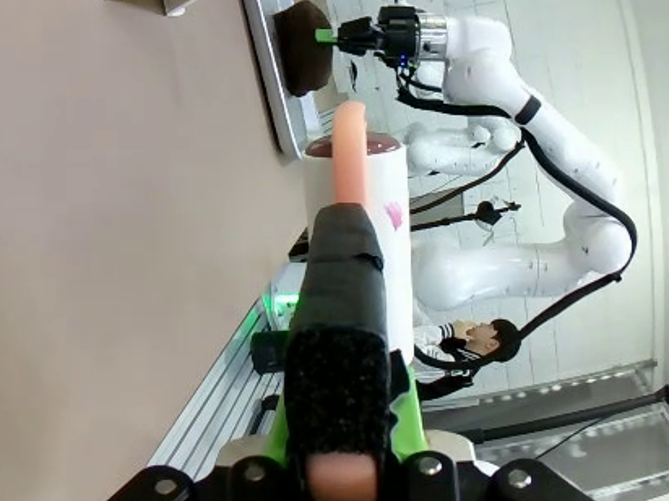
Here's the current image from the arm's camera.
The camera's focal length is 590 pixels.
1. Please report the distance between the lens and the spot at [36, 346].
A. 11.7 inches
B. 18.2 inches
A
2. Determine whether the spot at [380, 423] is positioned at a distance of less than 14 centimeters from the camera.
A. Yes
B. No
A
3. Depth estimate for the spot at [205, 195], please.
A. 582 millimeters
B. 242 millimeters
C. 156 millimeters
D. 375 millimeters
A
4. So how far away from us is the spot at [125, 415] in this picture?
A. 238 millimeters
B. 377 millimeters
B
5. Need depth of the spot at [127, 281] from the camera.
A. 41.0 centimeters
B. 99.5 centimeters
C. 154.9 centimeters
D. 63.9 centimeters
A
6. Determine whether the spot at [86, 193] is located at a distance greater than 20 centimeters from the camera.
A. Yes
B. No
A
